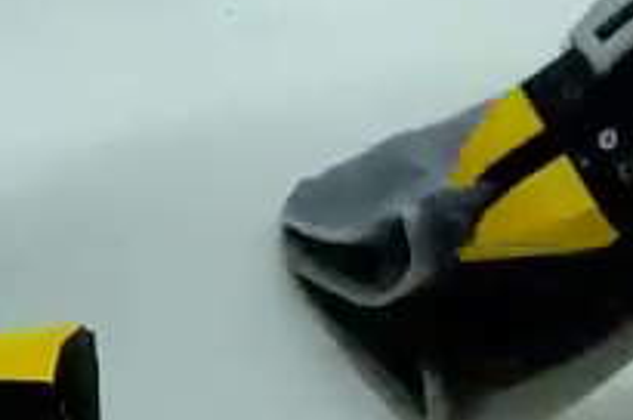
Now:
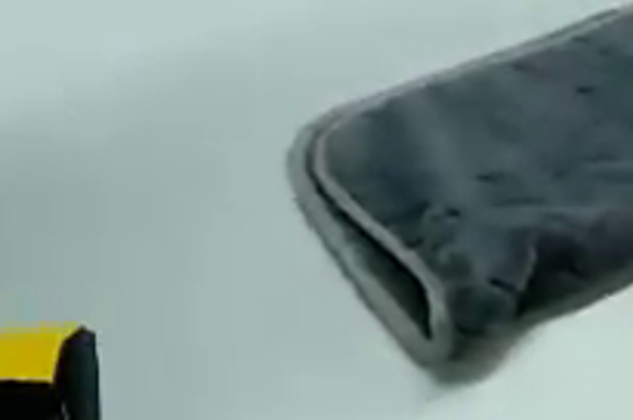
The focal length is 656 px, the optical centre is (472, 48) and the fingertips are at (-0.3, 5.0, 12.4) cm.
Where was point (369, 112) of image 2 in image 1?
[359, 176]
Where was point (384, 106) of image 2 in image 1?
[373, 169]
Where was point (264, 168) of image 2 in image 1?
[254, 239]
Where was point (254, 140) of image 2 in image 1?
[243, 211]
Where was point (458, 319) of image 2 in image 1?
[452, 391]
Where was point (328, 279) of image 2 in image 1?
[323, 348]
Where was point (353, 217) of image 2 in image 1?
[345, 285]
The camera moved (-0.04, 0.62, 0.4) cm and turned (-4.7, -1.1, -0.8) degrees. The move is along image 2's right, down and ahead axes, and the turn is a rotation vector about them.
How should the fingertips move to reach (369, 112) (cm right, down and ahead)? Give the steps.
In image 1: (359, 176)
Lens distortion: small
With the camera's turn undone = (359, 176) rotated by (4.7, 1.1, 0.8) degrees = (372, 119)
Parallax in y = 119 - 112 = 7 px, too small to triangulate
Depth ≈ 33.0 cm
Right of the camera = (x - centre x) × depth / focal length = (369 - 472) × 33.0 / 656 = -5.2 cm
Down from the camera = (y - centre y) × depth / focal length = (112 - 48) × 33.0 / 656 = 3.2 cm
Offset = (right, down, depth) - fingertips = (-5.2, 3.2, 33.0) - (-0.3, 5.0, 12.4) = (-4.9, -1.8, 20.6) cm
Between the fingers? no
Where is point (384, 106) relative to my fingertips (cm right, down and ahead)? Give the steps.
In image 1: (373, 169)
Lens distortion: small
With the camera's turn undone = (373, 169) rotated by (4.7, 1.1, 0.8) degrees = (386, 113)
Parallax in y = 113 - 106 = 7 px, too small to triangulate
Depth ≈ 33.7 cm
Right of the camera = (x - centre x) × depth / focal length = (384 - 472) × 33.7 / 656 = -4.5 cm
Down from the camera = (y - centre y) × depth / focal length = (106 - 48) × 33.7 / 656 = 3.0 cm
Offset = (right, down, depth) - fingertips = (-4.5, 3.0, 33.7) - (-0.3, 5.0, 12.4) = (-4.2, -2.0, 21.3) cm
Between the fingers? no
